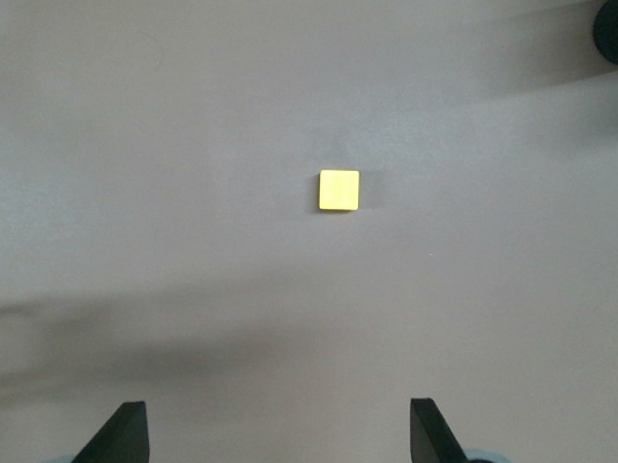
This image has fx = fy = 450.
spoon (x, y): not found
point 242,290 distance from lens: 62.6 centimeters
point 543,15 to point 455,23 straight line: 11.8 centimeters
